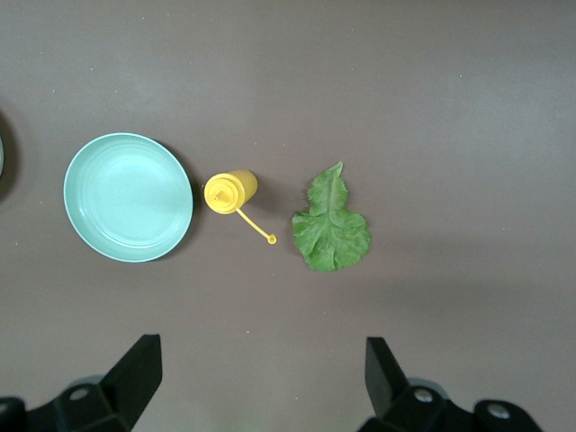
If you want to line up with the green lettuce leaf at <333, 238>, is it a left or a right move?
right

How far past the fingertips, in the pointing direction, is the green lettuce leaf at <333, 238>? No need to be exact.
about 38 centimetres

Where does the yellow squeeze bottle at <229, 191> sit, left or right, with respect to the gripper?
left

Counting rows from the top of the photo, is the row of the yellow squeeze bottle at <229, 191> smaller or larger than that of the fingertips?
smaller

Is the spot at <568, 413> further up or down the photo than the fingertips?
down

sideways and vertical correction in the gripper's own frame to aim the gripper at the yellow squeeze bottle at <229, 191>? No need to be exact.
left 6 centimetres, up 6 centimetres

